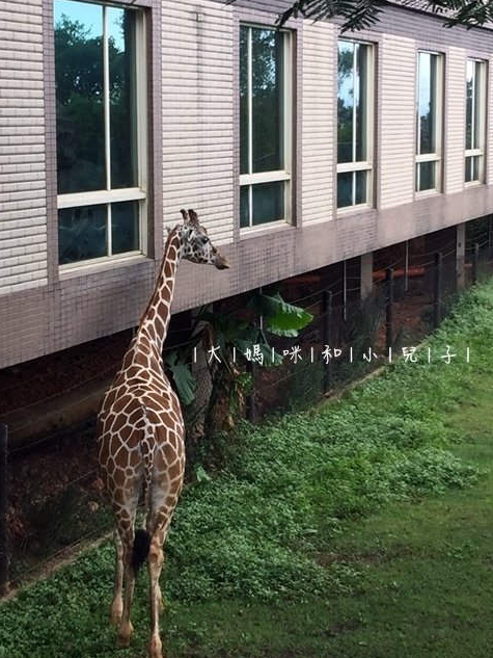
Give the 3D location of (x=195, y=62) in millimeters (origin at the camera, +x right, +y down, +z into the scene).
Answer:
(-464, -2423, 11067)

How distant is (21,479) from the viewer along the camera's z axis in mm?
10388

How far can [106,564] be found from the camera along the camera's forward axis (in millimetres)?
8731

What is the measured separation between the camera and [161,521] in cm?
753

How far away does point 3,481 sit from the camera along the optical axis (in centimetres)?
814

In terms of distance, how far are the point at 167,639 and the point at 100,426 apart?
146cm

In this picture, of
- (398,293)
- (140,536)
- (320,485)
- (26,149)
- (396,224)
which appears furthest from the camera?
(398,293)

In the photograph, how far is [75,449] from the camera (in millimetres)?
11129

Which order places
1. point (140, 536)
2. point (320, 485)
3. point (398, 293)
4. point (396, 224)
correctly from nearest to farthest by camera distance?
point (140, 536), point (320, 485), point (396, 224), point (398, 293)

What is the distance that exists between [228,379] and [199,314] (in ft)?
2.30

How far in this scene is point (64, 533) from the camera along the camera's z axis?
9.22 metres

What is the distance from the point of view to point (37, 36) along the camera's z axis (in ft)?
28.3

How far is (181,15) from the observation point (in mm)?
10722

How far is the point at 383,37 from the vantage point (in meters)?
16.1

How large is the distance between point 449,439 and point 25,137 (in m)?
6.31

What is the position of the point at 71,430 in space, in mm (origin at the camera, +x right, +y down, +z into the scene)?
(-1423, 825, 9827)

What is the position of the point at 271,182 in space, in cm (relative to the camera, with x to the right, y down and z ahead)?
(27, -157, 1307)

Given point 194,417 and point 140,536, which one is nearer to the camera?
point 140,536

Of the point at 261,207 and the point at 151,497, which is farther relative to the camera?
the point at 261,207

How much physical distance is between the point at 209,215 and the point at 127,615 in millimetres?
4945

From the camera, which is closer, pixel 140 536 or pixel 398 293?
pixel 140 536

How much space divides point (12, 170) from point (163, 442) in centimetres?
228

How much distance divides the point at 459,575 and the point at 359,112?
830 centimetres
